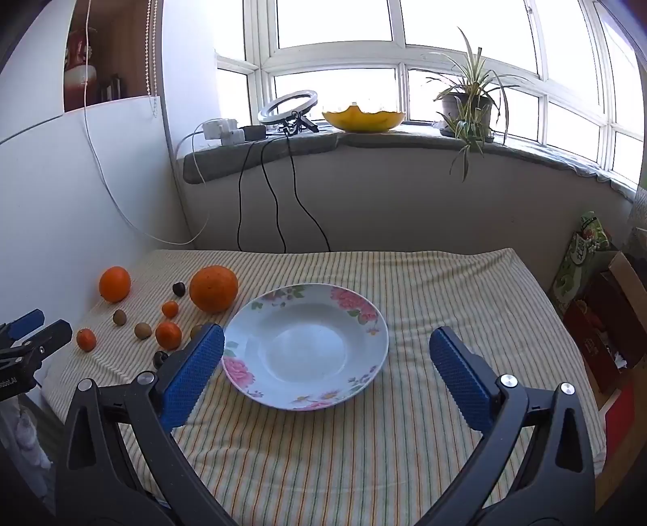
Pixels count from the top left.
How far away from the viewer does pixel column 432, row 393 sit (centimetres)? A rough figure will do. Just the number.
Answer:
20
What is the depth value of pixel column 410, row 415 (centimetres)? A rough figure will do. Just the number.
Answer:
19
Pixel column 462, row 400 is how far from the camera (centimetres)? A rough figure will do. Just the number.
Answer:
7
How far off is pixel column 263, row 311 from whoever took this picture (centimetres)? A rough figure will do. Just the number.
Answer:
30
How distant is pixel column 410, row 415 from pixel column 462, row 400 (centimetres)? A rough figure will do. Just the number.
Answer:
16
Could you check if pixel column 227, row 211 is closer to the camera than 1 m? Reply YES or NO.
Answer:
YES
